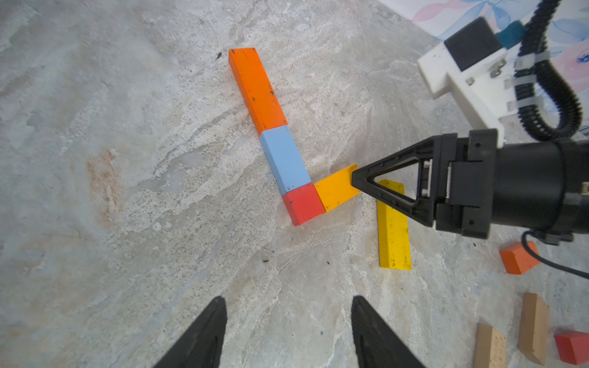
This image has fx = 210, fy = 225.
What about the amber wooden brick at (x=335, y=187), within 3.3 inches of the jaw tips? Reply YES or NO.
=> NO
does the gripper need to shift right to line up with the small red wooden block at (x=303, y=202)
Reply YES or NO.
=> YES
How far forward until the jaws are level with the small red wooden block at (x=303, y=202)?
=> ~10.2 centimetres
